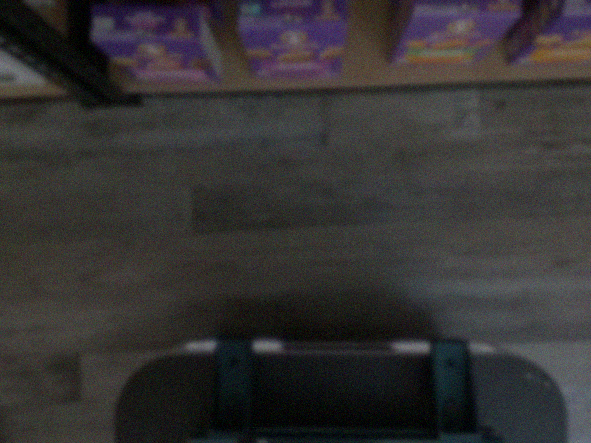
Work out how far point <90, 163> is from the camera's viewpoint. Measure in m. 0.973
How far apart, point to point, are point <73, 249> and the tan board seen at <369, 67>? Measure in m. 0.588
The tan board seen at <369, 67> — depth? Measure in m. 0.905
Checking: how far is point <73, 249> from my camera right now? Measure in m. 0.966
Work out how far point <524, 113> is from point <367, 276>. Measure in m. 0.389
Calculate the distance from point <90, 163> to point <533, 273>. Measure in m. 0.782
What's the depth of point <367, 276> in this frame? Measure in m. 0.950
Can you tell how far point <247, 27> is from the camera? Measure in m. 0.704
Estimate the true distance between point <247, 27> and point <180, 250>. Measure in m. 0.413
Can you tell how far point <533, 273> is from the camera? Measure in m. 0.945
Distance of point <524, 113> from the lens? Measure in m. 0.964
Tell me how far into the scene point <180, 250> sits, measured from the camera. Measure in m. 0.962
